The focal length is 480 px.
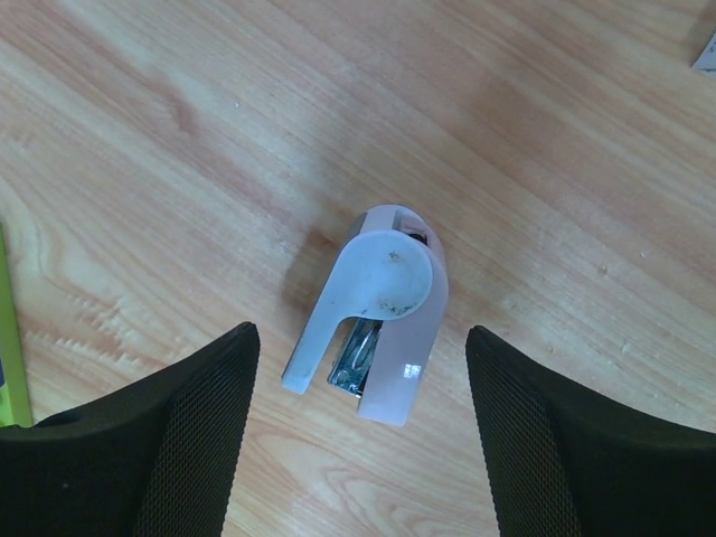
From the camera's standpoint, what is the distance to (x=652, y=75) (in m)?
0.126

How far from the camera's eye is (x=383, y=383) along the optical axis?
14.4 cm

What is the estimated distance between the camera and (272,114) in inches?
5.72

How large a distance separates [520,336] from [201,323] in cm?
11.2

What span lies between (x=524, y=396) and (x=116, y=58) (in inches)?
5.82

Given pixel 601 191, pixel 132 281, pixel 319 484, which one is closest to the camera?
pixel 601 191

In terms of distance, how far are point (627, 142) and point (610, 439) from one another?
98 mm

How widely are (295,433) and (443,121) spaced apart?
12.7cm

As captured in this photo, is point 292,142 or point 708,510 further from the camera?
point 292,142

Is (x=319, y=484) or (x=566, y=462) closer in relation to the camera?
(x=566, y=462)

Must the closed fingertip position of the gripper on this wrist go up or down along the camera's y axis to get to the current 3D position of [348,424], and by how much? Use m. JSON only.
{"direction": "down", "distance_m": 0.039}

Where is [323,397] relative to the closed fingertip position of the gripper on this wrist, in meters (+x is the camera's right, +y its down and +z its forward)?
(-0.014, 0.028, 0.030)

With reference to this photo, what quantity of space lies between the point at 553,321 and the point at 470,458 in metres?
0.062

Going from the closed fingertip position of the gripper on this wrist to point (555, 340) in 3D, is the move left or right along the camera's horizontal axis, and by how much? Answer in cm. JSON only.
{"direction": "right", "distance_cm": 6.3}

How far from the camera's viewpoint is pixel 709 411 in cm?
15.6

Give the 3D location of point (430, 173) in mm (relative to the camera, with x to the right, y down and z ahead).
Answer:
(21, -28, 144)

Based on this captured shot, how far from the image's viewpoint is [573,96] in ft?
0.427

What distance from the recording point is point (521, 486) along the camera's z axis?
0.096 meters

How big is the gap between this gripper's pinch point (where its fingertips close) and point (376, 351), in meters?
0.010

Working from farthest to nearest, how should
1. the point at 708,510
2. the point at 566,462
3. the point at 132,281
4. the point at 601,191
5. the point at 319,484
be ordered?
the point at 319,484 → the point at 132,281 → the point at 601,191 → the point at 566,462 → the point at 708,510

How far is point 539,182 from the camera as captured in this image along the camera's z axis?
0.140 m

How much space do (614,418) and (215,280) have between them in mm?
131

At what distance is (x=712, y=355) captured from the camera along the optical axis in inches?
5.89

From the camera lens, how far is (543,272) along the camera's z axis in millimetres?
149

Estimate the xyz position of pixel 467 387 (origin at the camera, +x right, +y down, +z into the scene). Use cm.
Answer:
(3.8, 4.2, 16.8)

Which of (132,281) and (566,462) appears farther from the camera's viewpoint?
(132,281)

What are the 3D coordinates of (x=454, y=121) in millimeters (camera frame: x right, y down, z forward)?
(28, -42, 138)
